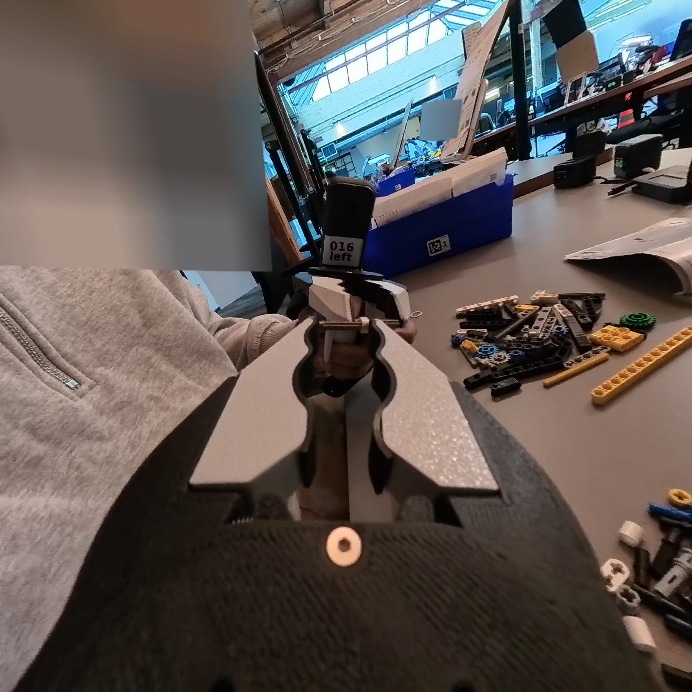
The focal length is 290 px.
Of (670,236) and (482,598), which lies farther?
(670,236)

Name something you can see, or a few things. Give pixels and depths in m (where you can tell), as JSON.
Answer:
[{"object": "long yellow beam", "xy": [644, 363], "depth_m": 0.205}, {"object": "axle", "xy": [340, 325], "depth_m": 0.153}, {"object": "booklet", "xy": [636, 251], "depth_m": 0.295}, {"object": "connector", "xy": [363, 323]}]

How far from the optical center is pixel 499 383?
23.9 cm

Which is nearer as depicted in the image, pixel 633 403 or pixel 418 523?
pixel 418 523

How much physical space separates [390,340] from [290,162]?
0.826 m

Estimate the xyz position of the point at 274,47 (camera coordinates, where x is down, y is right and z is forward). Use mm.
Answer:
(-4853, -1157, 4718)

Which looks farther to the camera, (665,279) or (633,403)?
(665,279)

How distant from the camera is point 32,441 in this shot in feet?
0.498

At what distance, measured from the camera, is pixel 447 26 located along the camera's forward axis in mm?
4889

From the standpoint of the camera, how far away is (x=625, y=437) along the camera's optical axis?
177mm

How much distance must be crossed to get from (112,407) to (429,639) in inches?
9.12

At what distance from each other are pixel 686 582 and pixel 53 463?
0.299m

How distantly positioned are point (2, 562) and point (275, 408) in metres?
0.150

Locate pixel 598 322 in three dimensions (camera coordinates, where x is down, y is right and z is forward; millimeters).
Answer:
(-21, 233, 267)

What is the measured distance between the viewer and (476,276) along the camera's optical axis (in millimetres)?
451

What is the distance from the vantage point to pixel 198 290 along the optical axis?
0.378 meters

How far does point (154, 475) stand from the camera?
65 millimetres

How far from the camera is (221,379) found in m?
0.279
